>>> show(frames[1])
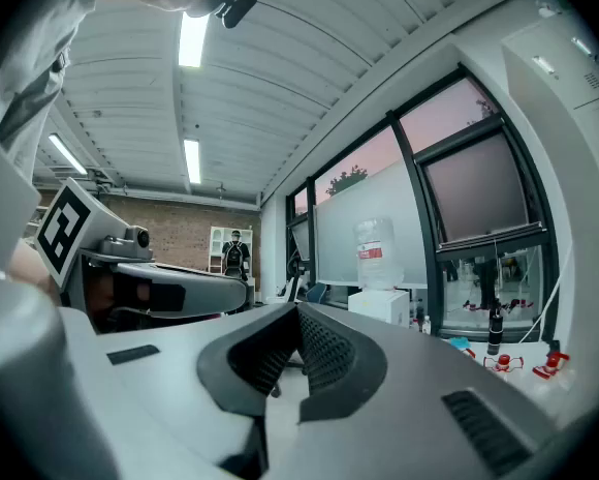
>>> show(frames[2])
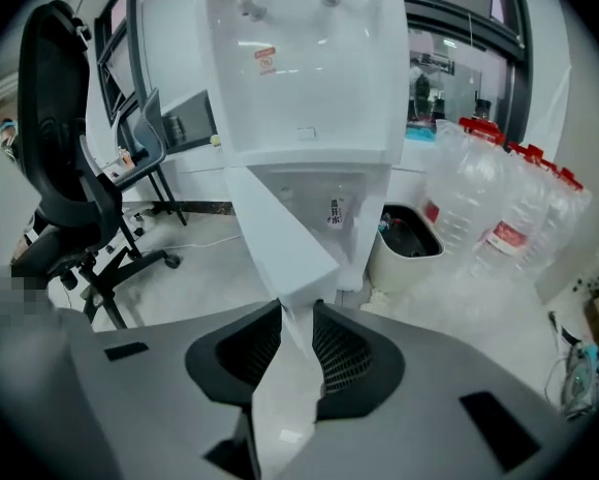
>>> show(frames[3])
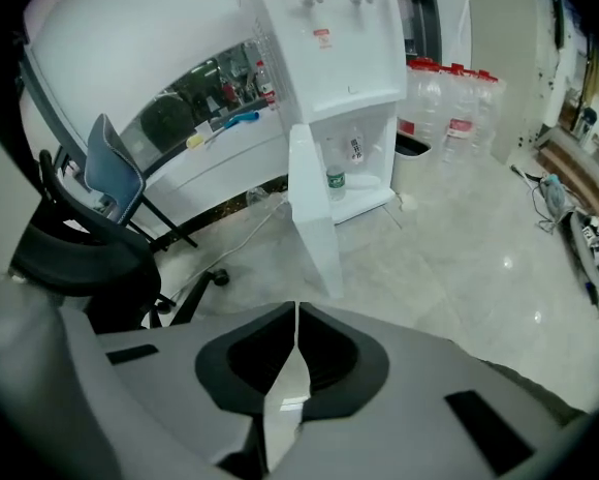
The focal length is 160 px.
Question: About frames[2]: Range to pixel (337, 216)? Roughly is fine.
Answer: About 0.4 m from the camera.

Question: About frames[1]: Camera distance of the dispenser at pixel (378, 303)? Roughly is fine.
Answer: Around 0.8 m.

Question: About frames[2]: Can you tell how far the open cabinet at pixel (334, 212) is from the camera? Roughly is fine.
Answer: The open cabinet at pixel (334, 212) sits about 0.4 m away.

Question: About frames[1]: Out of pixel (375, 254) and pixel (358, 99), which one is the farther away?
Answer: Pixel (358, 99) is farther.

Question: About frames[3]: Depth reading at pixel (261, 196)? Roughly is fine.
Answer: Somewhere near 0.7 m.

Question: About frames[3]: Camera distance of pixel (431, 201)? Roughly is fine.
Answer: 0.5 m or so.

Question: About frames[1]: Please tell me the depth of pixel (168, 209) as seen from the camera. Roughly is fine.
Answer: 2.9 m from the camera.

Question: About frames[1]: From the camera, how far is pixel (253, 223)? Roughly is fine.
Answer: Looks like 4.0 m.

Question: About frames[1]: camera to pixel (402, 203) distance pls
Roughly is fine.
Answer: Close to 1.3 m.

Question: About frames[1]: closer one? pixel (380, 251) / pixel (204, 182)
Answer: Pretty sure it's pixel (380, 251).

